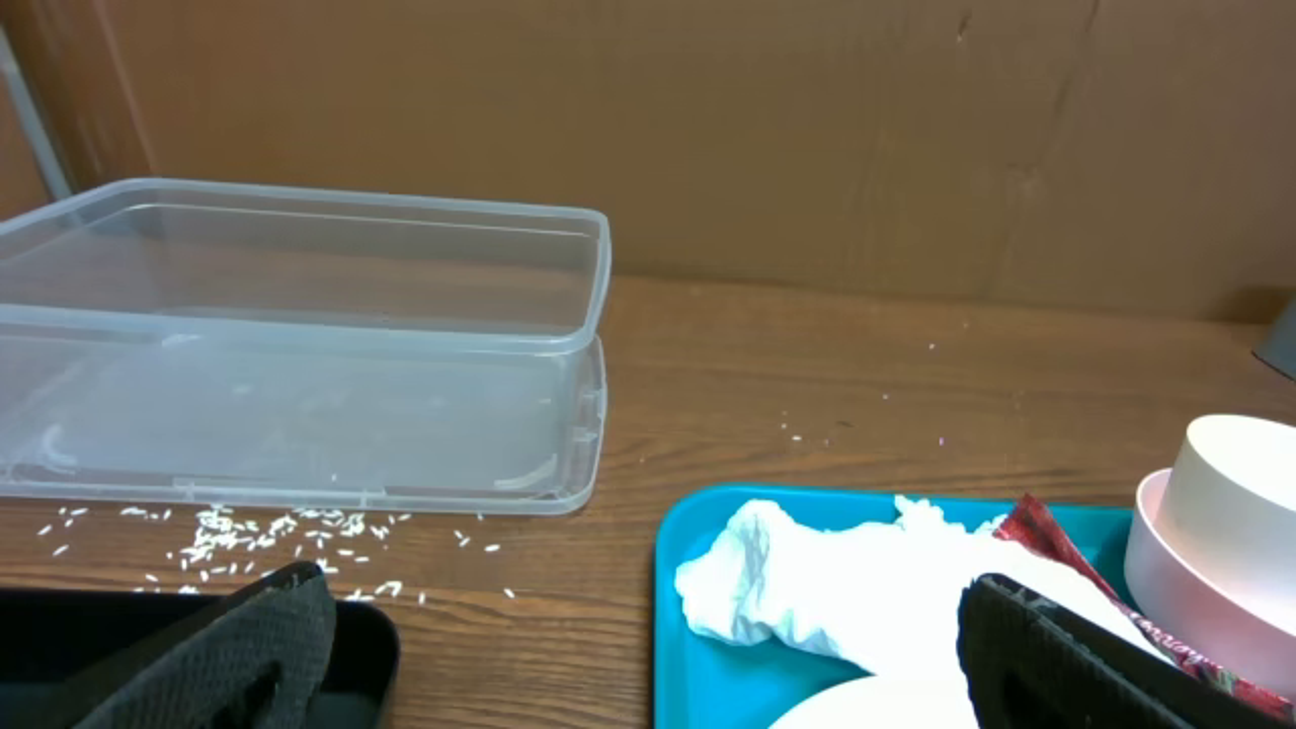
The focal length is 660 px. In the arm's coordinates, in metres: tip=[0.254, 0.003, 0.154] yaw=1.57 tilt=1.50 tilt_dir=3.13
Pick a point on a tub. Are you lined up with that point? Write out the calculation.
Tub: at (306, 345)
Where the gripper would land if lowered vertically: below the picture
Error right in the picture ≈ -0.146 m
Error up in the picture ≈ 0.191 m
Picture right, in the arm's axes = (cos(yaw), sin(yaw)) = (cos(1.57), sin(1.57)) = (0.001, 1.000)
Picture up, in the arm's axes = (-sin(yaw), cos(yaw)) = (-1.000, 0.001)
Move = error right × picture right + error up × picture up = -0.146 × (0.001, 1.000) + 0.191 × (-1.000, 0.001) = (-0.191, -0.146) m
Target = tip + move = (0.254, 0.003) + (-0.191, -0.146) = (0.063, -0.143) m
Length of the move = √((-0.191)² + (-0.146)²) = 0.240 m
Lined up (within 0.02 m)? 0.240 ≥ 0.02, so no
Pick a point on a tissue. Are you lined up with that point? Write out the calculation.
Tissue: at (811, 578)
Where the gripper would land if lowered vertically: below the picture
Error right in the picture ≈ 0.078 m
Error up in the picture ≈ 0.123 m
Picture right, in the arm's axes = (cos(yaw), sin(yaw)) = (cos(1.57), sin(1.57)) = (0.001, 1.000)
Picture up, in the arm's axes = (-sin(yaw), cos(yaw)) = (-1.000, 0.001)
Move = error right × picture right + error up × picture up = 0.078 × (0.001, 1.000) + 0.123 × (-1.000, 0.001) = (-0.123, 0.078) m
Target = tip + move = (0.254, 0.003) + (-0.123, 0.078) = (0.131, 0.081) m
Length of the move = √((-0.123)² + 0.078²) = 0.146 m
Lined up (within 0.02 m)? 0.146 ≥ 0.02, so no
